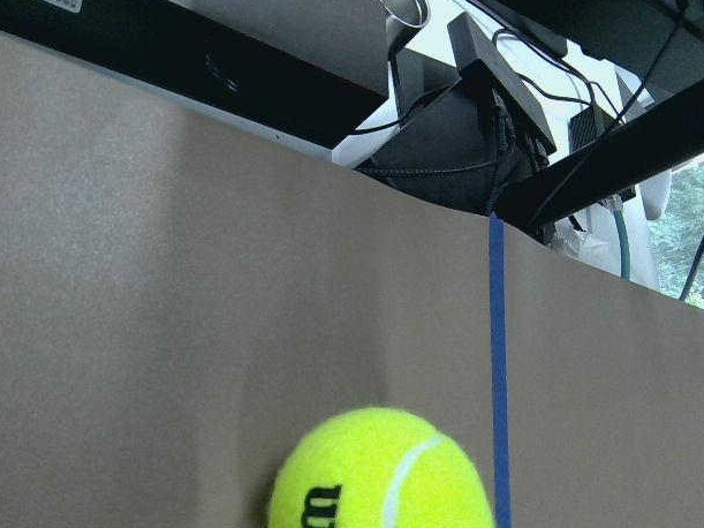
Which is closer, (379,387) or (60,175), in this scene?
(60,175)

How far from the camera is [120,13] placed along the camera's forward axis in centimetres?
26.8

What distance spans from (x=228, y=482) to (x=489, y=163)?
289 millimetres

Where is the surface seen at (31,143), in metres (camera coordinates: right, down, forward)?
(-0.105, -0.039, 0.173)

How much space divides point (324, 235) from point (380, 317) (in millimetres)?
43

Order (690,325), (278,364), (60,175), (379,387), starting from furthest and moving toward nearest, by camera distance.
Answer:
(690,325) → (379,387) → (278,364) → (60,175)

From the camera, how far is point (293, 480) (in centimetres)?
15.5

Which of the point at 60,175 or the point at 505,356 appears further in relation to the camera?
the point at 505,356

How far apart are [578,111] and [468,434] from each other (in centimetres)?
50.2

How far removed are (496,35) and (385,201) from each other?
1.286 ft

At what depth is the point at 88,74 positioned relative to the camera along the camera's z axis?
19.1cm

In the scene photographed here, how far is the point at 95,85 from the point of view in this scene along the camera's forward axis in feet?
0.626

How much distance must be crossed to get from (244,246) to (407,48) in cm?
32.5

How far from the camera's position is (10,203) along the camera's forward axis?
164 millimetres

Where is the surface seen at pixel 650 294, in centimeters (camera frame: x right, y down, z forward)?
(21.1, 2.2, 37.6)

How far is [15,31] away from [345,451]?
10.91 inches

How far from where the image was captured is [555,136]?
0.571 m

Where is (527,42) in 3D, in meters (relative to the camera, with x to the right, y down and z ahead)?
(0.199, -0.253, 0.603)

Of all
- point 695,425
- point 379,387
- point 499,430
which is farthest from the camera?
point 695,425

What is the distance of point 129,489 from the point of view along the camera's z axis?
0.159 m

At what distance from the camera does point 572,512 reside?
0.263m

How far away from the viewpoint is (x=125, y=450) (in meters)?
0.161
